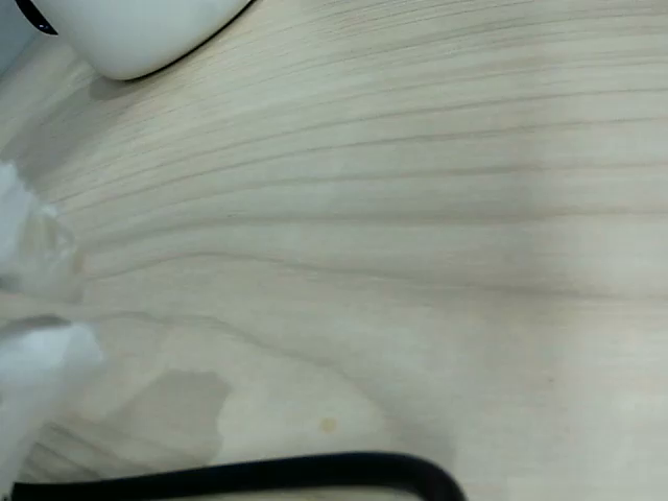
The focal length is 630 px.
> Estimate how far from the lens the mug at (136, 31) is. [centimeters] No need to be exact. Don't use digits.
seventeen centimetres
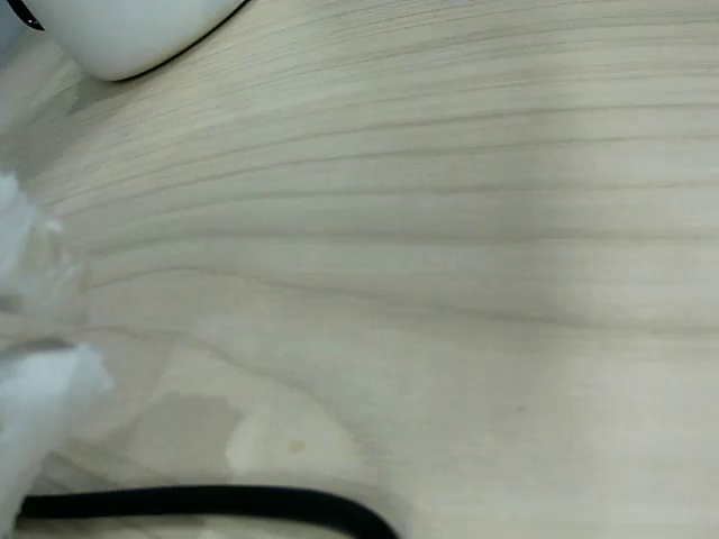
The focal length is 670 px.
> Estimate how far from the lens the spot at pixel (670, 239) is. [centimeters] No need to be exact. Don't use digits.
eight centimetres
